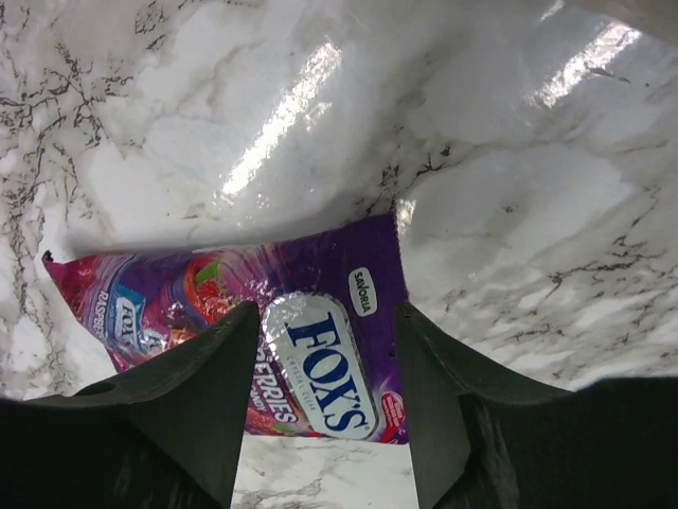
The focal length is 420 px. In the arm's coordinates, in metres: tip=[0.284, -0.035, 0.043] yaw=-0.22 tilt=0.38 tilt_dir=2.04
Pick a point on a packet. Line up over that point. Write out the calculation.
Packet: at (328, 288)
Spot straight below the gripper: (336, 284)
Offset right in the image ≈ -0.003 m
Offset up in the image ≈ -0.002 m
Image right, in the arm's axes = (cos(yaw), sin(yaw)) = (cos(-0.22), sin(-0.22)) = (0.976, -0.218)
Image up, in the arm's axes = (-sin(yaw), cos(yaw)) = (0.218, 0.976)
Move = offset right × image right + offset up × image up = -0.003 × (0.976, -0.218) + (-0.002) × (0.218, 0.976) = (-0.003, -0.001) m
Goal = tip + move = (0.284, -0.035) + (-0.003, -0.001) = (0.281, -0.036) m
Length of the move = √((-0.003)² + (-0.001)²) = 0.003 m
Lined up before the move (within 0.02 m)? 0.003 < 0.02, so yes
